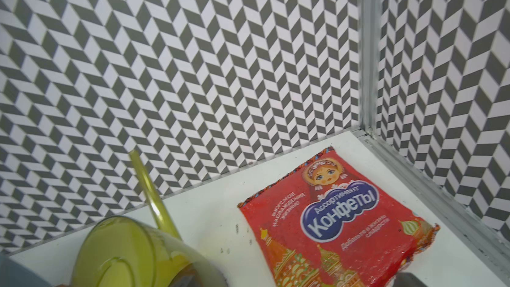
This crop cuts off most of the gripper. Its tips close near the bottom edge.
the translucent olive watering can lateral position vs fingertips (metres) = left: 0.13
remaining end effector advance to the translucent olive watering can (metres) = 0.06
